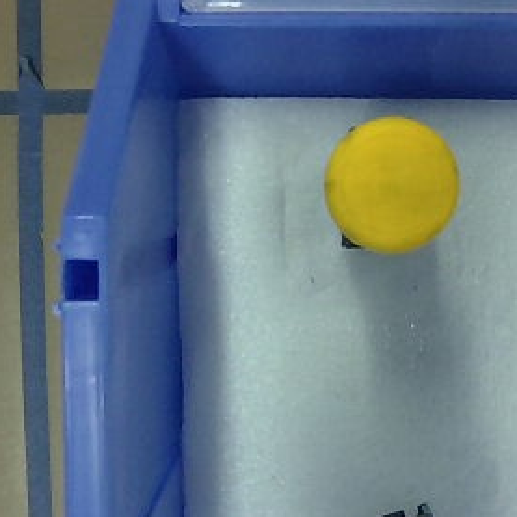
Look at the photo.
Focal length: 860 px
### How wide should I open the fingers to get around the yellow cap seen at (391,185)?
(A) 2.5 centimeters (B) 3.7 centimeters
(B)

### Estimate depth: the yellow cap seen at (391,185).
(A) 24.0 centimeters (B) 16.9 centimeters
(A)

